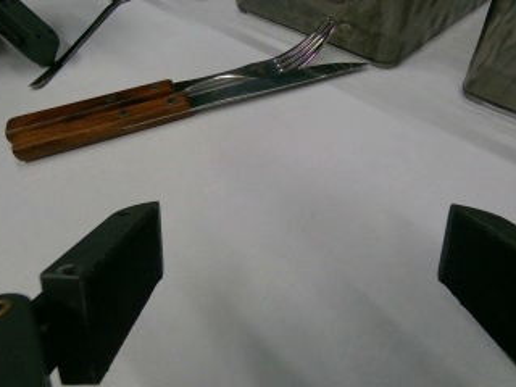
Of the wooden handle at (x=65, y=134) and the fork at (x=295, y=58), the lower depth value goes to the wooden handle.
At full length, the wooden handle at (x=65, y=134) measures close to 9.6 centimetres.
In this image, the depth of the knife at (x=41, y=136) is roughly 18.9 centimetres.
